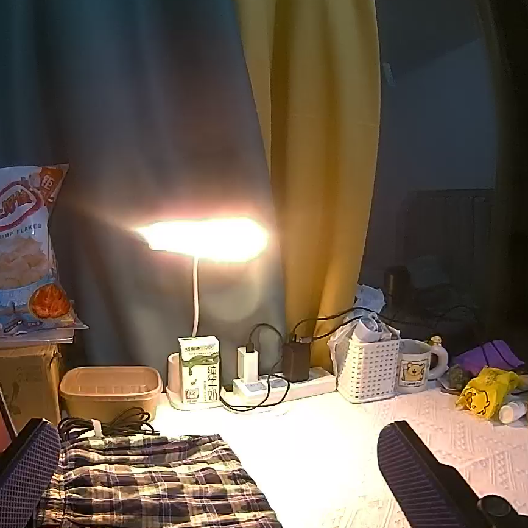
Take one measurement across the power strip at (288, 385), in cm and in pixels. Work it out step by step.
Physical size ≈ 20.9 cm
Edges: (224, 395), (336, 379)
Size in the image = √((336 - 224)² + (395 - 379)²) = 113 px
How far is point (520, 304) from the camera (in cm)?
86.4
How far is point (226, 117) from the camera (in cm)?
49.4
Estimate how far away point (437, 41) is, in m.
0.86
